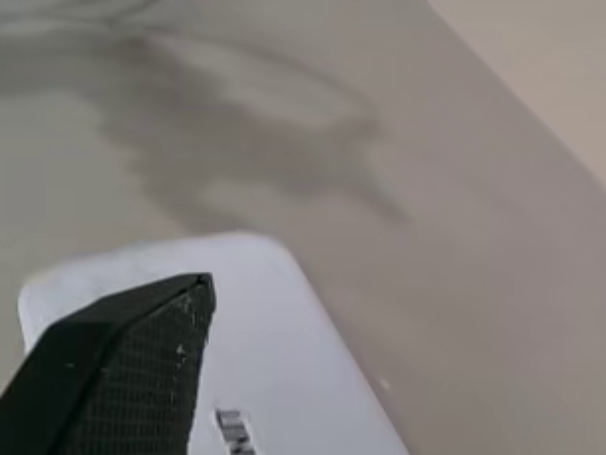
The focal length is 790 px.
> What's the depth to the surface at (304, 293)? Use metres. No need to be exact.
Estimated at 0.29 metres.
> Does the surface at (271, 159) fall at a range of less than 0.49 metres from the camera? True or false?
true
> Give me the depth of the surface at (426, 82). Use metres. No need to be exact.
Roughly 0.45 metres.
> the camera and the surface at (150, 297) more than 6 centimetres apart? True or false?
true
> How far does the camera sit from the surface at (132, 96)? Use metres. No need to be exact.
Its depth is about 0.39 metres.
